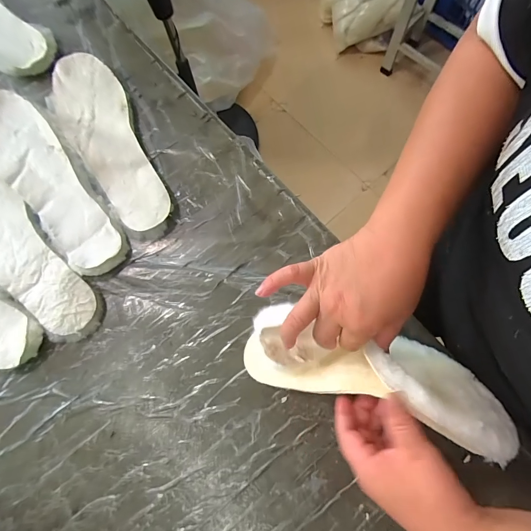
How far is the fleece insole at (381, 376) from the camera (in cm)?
34.3
